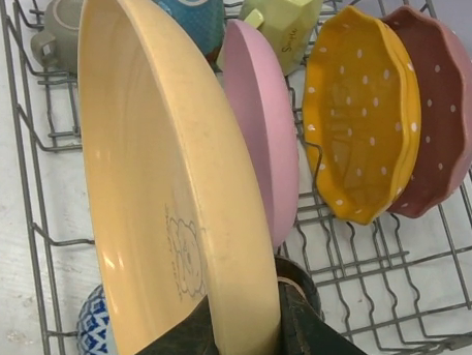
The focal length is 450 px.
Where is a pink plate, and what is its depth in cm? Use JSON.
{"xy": [254, 86], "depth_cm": 31.2}
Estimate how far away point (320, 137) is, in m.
0.503
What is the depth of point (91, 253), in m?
0.438
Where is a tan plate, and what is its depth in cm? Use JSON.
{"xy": [182, 136], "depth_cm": 9.9}
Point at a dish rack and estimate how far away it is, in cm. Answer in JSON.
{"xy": [415, 277], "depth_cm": 51.6}
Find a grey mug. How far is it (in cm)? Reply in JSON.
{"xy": [54, 41], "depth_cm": 42.7}
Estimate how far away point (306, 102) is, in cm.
50.2
